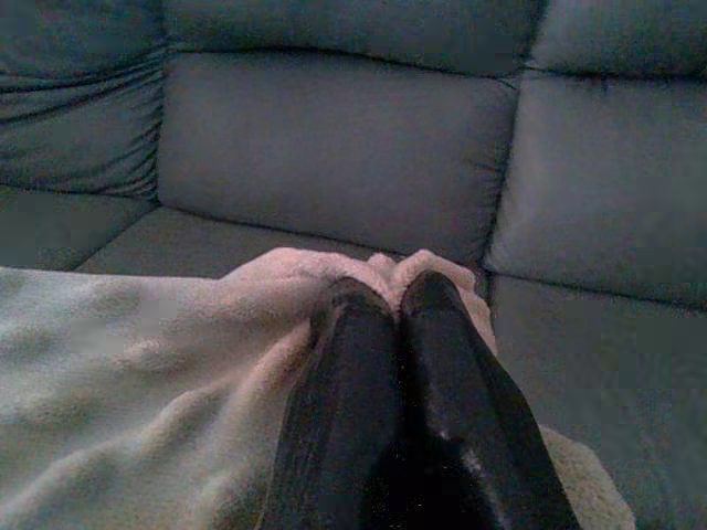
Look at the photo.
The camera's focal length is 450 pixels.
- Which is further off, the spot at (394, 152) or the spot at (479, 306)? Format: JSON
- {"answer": "spot at (394, 152)"}
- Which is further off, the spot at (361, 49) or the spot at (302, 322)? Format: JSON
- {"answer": "spot at (361, 49)"}
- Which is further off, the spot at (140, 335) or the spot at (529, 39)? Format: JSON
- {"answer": "spot at (529, 39)"}
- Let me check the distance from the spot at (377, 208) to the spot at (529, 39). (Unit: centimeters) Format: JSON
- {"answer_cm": 29.6}
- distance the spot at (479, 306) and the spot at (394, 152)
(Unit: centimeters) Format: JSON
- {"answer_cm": 54.7}
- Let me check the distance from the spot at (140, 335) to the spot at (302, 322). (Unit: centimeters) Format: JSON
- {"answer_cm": 3.6}
